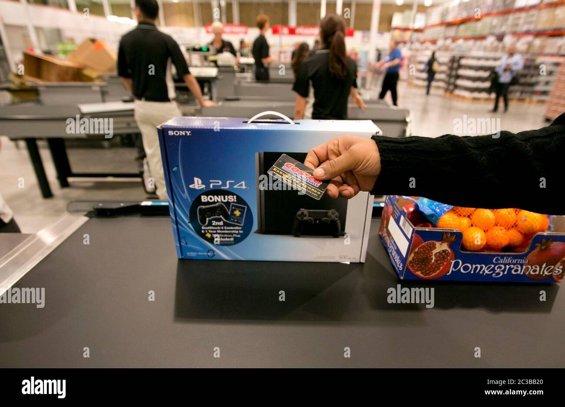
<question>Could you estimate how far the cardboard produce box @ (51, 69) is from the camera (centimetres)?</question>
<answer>278.5 centimetres</answer>
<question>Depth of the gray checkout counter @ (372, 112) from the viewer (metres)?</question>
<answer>2.092 metres</answer>
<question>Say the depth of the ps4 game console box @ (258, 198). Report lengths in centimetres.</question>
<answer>79.7 centimetres</answer>
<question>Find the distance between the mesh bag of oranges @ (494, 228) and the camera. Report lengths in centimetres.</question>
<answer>79.3 centimetres</answer>
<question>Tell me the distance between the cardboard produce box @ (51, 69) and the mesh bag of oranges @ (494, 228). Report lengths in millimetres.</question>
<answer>3104 millimetres</answer>
